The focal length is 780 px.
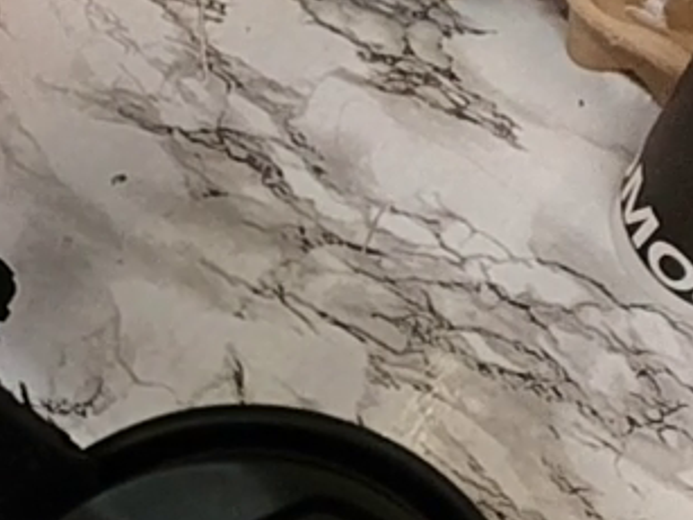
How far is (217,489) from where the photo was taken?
0.093 meters

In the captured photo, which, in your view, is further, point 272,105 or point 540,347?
point 272,105

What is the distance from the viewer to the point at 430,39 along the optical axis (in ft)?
0.994

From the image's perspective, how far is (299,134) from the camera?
0.887ft

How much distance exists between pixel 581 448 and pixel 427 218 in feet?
0.296

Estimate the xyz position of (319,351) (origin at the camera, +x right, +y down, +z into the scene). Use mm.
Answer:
(-8, 27, 234)

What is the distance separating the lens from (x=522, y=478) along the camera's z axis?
227 mm

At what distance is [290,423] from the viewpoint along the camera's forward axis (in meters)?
0.103

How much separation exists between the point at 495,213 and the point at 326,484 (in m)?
0.187

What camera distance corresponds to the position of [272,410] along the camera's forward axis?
0.104 meters

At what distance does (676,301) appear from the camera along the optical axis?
26.7 cm

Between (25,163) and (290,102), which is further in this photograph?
(290,102)

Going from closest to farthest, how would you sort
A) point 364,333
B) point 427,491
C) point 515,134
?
point 427,491 < point 364,333 < point 515,134

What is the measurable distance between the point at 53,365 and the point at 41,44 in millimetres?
130

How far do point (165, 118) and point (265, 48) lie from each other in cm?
4.9

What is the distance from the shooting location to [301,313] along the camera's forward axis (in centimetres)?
23.9

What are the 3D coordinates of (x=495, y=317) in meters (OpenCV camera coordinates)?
(0.048, 0.018, 0.250)

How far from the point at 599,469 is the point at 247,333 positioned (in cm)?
11.8

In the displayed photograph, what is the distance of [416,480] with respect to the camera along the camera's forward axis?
101 millimetres

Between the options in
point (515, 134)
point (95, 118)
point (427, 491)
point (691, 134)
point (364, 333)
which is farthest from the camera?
point (515, 134)

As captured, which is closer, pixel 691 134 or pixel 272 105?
pixel 691 134

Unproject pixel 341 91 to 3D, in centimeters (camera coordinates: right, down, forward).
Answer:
(-0.1, -6.1, 28.2)

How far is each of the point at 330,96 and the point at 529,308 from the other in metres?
0.103
